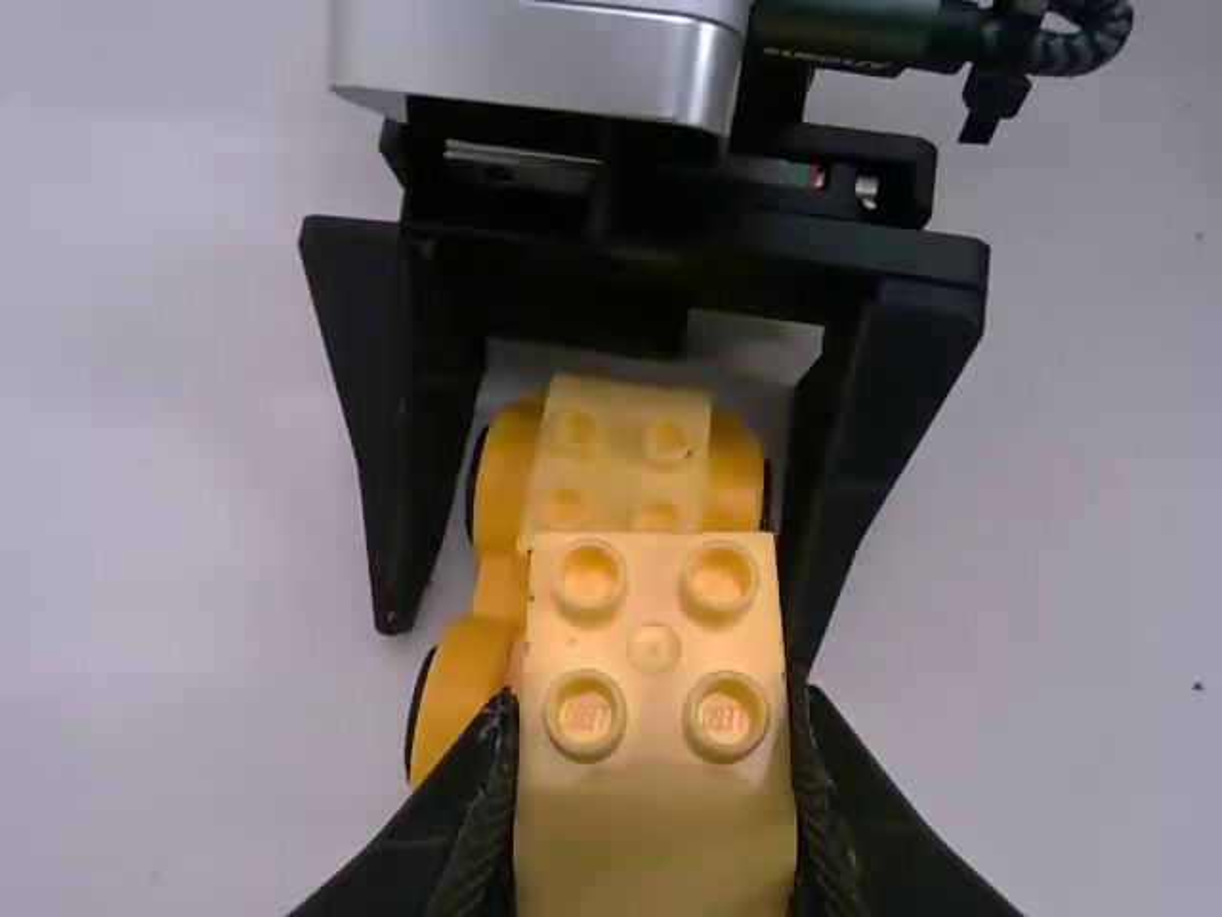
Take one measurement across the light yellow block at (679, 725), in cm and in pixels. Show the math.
Real size: about 3.0 cm
Edges: (522, 725), (785, 725)
Apparent size = 785 - 522 = 263 px
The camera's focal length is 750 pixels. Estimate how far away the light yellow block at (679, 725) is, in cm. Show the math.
Distance = focal length * real size / apparent size = 750 * 3.0 / 263 = 8.6 cm
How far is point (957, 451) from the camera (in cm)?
18.7
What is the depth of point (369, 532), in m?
0.14
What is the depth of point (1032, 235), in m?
0.23
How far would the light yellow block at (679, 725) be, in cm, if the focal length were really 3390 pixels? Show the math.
Distance = focal length * real size / apparent size = 3390 * 3.0 / 263 = 38.7 cm
